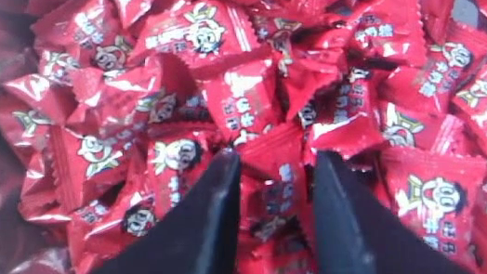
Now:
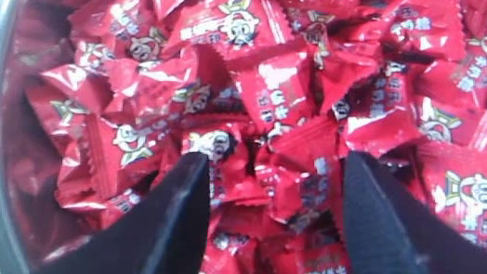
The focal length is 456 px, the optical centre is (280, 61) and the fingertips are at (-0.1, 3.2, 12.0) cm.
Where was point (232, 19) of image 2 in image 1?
[198, 27]
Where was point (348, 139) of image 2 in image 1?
[313, 146]
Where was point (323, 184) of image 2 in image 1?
[288, 191]
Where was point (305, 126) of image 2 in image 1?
[270, 134]
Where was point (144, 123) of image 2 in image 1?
[108, 134]
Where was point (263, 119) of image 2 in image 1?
[229, 127]
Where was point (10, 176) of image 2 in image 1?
out of view
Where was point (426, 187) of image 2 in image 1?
[389, 191]
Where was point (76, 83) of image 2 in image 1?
[39, 93]
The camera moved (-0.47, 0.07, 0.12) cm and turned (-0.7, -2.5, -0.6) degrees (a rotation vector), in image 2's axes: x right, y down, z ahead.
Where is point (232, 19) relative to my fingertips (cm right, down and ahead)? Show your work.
In image 1: (198, 27)
Lens distortion: small
Corrected for the turn = (198, 27) rotated by (0.7, 2.5, 0.6) degrees = (219, 21)
Disparity in x = 219 - 232 = -13 px
Pixels from centre = 219 - 280 = -61 px
Depth = (focal length · move right - pixels from centre · move ahead) / disparity = (456 · (-0.47) - (-61) · 0.12) / (-13) = (-214.32 - (-7.32)) / (-13) = -207 / (-13) = 15.9 cm
Right of the camera = (x - centre x) · depth / focal length = (232 - 280) · 15.9 / 456 = -1.7 cm
Down from the camera = (y - centre y) · depth / focal length = (19 - 61) · 15.9 / 456 = -1.5 cm
From the fingertips = (right, down, depth) - fingertips = (-1.7, -1.5, 15.9) - (-0.1, 3.2, 12.0) = (-1.6, -4.7, 3.9) cm
Between the fingers? no
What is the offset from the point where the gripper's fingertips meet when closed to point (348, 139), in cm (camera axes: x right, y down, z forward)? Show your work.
In image 1: (313, 146)
Lens distortion: small
Corrected for the turn = (313, 146) rotated by (0.7, 2.5, 0.6) degrees = (332, 141)
Disparity in x = 332 - 348 = -16 px
Pixels from centre = 332 - 280 = 52 px
Depth = (focal length · move right - pixels from centre · move ahead) / disparity = (456 · (-0.47) - 52 · 0.12) / (-16) = (-214.32 - 6.24) / (-16) = -220.56 / (-16) = 13.8 cm
Right of the camera = (x - centre x) · depth / focal length = (348 - 280) · 13.8 / 456 = 2.1 cm
Down from the camera = (y - centre y) · depth / focal length = (139 - 61) · 13.8 / 456 = 2.4 cm
From the fingertips = (right, down, depth) - fingertips = (2.1, 2.4, 13.8) - (-0.1, 3.2, 12.0) = (2.2, -0.8, 1.8) cm
Between the fingers? no
